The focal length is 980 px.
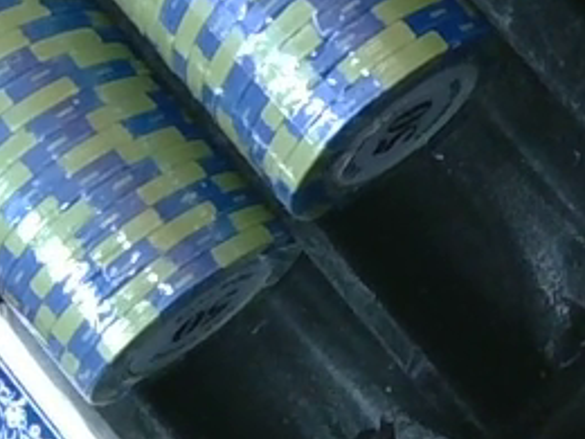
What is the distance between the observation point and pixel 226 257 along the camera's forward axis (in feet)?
0.469

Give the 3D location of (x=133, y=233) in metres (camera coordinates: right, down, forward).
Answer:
(-0.020, 0.002, 0.142)

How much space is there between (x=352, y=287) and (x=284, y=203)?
20mm

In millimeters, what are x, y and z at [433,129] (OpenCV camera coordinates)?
(21, -13, 144)

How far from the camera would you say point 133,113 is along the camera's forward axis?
0.148m

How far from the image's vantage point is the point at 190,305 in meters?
0.145

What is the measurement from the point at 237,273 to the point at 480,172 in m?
0.038

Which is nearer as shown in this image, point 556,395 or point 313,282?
point 556,395

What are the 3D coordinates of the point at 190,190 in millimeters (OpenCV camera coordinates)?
(-13, -4, 145)

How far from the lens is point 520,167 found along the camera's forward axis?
0.140 metres

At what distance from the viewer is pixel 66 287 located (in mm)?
144

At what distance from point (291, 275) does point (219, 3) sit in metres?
0.045

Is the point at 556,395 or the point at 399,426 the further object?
the point at 399,426

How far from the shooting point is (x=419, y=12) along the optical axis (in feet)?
0.413

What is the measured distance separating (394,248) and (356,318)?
0.012 m

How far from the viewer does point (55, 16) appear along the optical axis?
152 millimetres

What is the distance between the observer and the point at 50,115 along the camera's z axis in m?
0.147

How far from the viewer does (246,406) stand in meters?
0.166

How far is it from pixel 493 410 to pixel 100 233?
0.059m

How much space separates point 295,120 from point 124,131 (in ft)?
0.098
